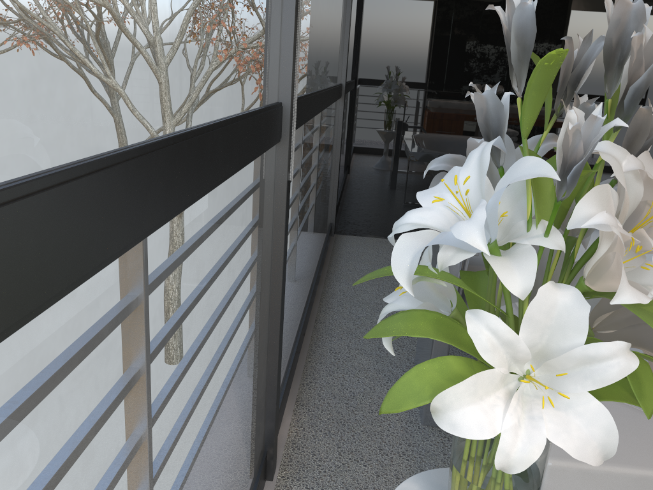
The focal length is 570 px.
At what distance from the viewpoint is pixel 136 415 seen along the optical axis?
2.93 meters

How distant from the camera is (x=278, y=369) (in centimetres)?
157

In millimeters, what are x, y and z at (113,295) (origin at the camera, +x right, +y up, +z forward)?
(-664, -174, 1766)

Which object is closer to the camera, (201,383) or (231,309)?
(231,309)

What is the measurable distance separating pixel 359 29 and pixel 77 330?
2856mm

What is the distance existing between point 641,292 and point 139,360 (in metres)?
2.95

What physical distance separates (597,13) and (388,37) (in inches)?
52.9

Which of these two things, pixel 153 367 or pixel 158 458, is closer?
pixel 153 367

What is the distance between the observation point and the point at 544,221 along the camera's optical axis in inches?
26.7

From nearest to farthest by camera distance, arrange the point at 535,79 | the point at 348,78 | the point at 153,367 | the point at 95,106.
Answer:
1. the point at 535,79
2. the point at 153,367
3. the point at 95,106
4. the point at 348,78

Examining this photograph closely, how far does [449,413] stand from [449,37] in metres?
3.55

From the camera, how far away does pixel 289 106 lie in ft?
4.43

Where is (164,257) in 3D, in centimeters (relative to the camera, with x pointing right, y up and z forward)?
(-48, -5, 167)

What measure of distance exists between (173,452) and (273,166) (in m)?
1.19

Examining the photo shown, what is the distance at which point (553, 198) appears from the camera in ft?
2.25

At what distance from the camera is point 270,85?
2.38m

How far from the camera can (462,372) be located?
2.23 ft

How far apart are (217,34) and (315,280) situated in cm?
585

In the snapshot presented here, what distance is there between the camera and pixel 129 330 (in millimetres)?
3289

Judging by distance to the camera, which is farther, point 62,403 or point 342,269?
point 342,269

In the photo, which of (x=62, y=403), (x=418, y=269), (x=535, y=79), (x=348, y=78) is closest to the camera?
(x=535, y=79)

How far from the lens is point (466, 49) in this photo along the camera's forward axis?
3.77 m

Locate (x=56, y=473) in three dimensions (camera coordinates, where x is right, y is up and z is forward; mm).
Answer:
(-1512, -1312, 3166)
